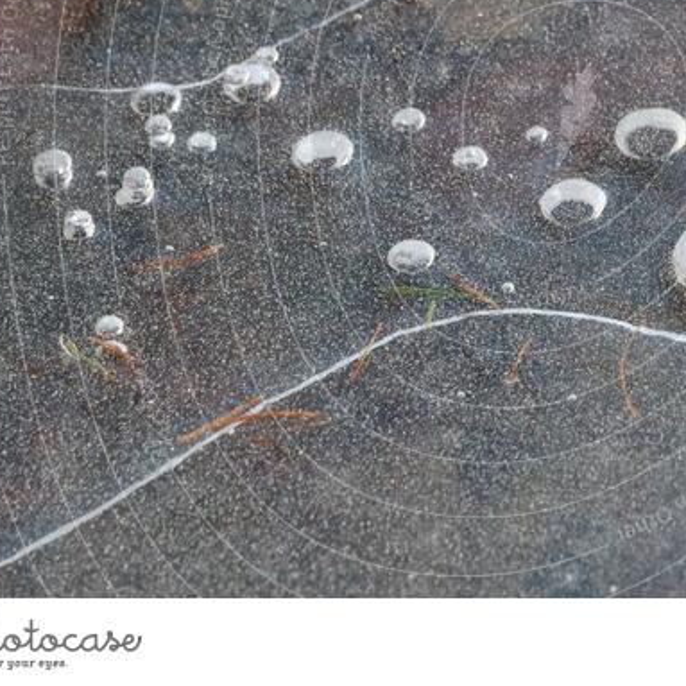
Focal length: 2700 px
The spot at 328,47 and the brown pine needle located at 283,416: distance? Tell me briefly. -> Around 0.103 metres, point to point.
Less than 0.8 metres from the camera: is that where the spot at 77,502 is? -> Yes.
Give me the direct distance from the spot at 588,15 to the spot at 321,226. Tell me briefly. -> Close to 0.087 metres.
